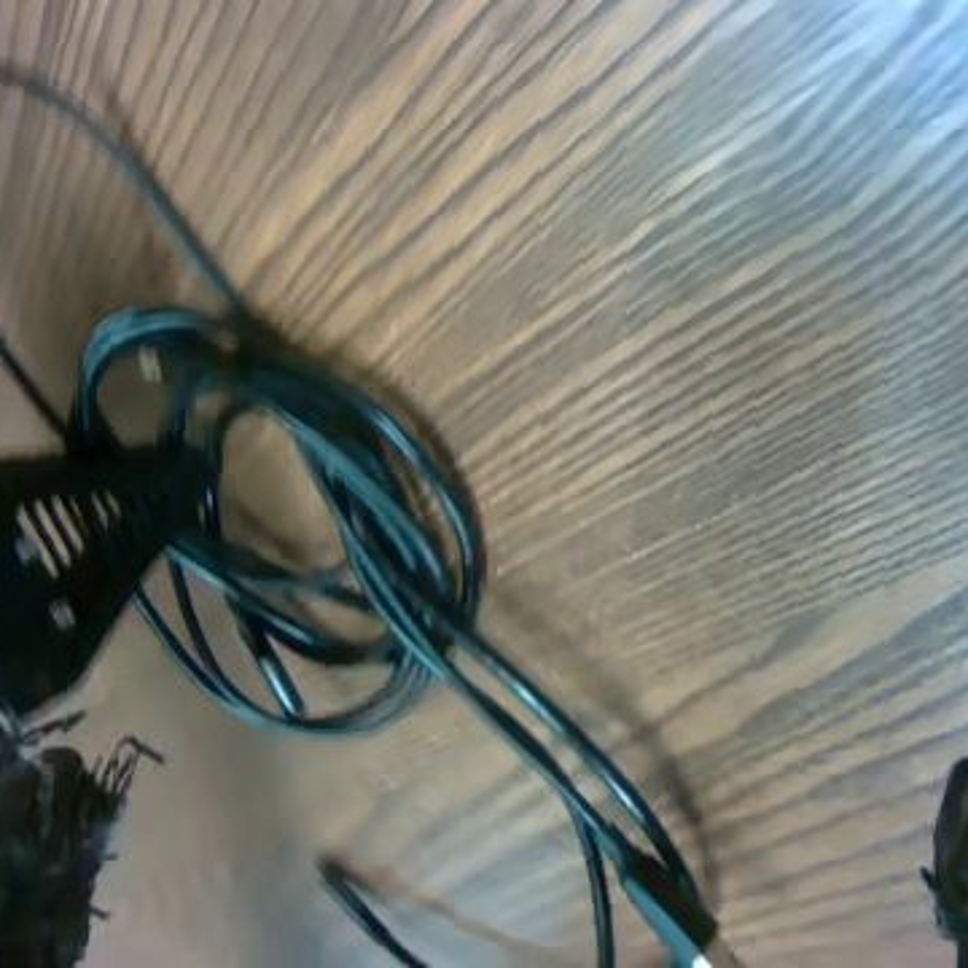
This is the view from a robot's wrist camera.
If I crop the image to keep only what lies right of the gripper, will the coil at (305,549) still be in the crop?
no
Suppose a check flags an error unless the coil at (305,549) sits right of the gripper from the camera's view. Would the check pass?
no
